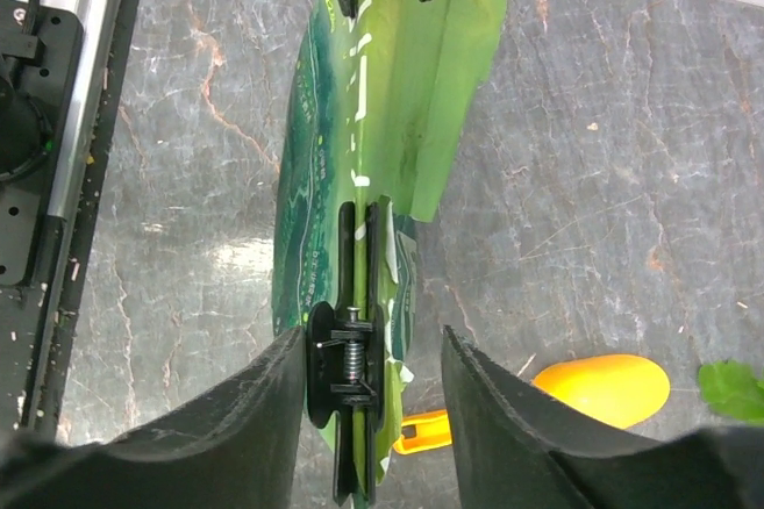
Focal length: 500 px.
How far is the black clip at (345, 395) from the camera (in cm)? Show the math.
True span ~ 9.4 cm
Endpoints: (345, 203), (345, 500)
Apparent span = 500 - 203 = 297 px
Depth = focal length * true span / apparent span = 500 * 9.4 / 297 = 15.8 cm
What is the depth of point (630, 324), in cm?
40.8
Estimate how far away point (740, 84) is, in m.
0.458
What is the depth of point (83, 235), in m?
0.349
